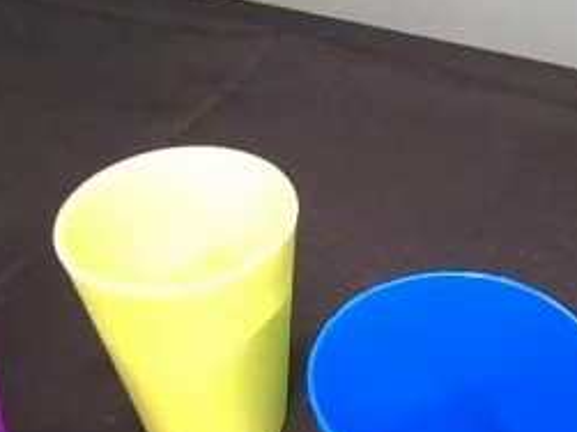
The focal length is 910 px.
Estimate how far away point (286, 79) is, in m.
0.46
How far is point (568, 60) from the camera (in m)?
0.73
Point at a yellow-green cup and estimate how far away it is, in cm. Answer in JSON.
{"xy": [175, 242], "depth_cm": 27.3}
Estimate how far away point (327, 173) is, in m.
0.39
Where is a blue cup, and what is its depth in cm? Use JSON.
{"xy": [463, 396], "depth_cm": 23.3}
